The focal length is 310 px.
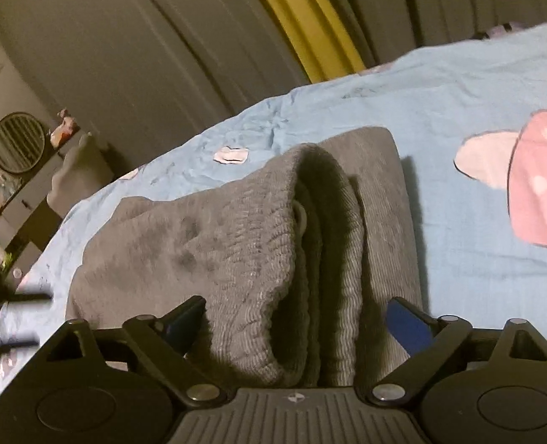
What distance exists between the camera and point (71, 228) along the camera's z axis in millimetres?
664

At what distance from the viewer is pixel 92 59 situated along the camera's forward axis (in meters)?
1.239

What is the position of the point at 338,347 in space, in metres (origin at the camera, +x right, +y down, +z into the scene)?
(0.029, 0.058, 0.133)

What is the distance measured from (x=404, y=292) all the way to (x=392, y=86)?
303mm

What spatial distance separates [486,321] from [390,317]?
0.055 meters

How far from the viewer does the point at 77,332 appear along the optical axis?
0.073m

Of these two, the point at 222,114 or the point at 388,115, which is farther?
the point at 222,114

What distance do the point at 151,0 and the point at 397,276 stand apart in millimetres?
1368

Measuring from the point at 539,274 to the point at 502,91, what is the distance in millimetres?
197

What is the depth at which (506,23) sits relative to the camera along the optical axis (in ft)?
2.170

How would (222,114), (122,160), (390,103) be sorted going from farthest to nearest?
(122,160) → (222,114) → (390,103)

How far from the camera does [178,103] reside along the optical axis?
1320 millimetres

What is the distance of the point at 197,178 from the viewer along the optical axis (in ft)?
1.417

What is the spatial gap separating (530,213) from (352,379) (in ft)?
0.460

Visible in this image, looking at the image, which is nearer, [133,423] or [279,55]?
[133,423]

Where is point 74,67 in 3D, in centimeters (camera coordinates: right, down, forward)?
(-110.3, -83.9, 129.7)

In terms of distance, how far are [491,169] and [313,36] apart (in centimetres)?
95.3

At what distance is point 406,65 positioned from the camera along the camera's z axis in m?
0.380

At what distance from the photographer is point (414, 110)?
27.1 cm

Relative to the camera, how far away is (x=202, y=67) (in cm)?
115.7

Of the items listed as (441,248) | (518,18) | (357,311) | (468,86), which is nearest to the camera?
(357,311)

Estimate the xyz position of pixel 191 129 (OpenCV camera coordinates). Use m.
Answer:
(-0.394, -0.437, 1.409)

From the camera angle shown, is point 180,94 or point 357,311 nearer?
point 357,311
